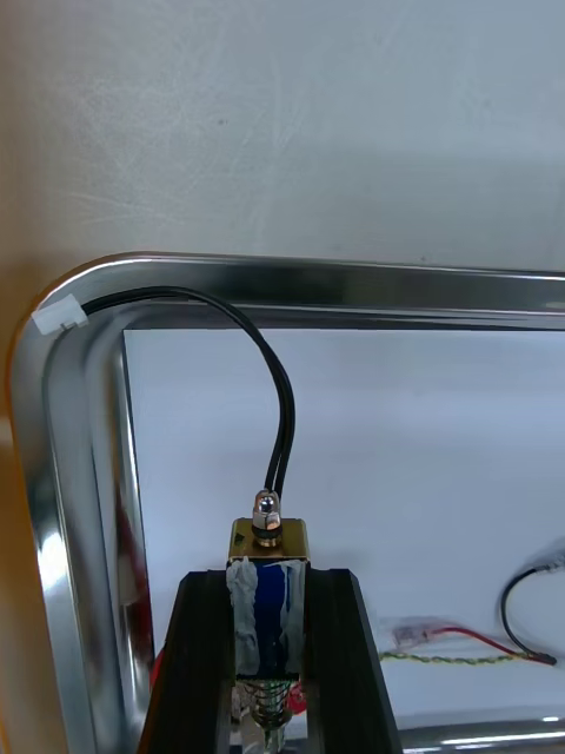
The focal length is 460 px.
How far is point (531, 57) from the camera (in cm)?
13.2
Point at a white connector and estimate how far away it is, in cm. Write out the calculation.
Pixel: (59, 317)
Edges: (38, 328), (80, 307)
Size in pixels = sqrt((80 - 38)^2 + (328 - 307)^2) = 47 px
Physical size ≈ 1.2 cm
Depth = focal length * physical size / size in pixels = 460 * 1.2 / 47 = 11.7 cm
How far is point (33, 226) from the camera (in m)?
0.14
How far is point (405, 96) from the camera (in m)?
0.13
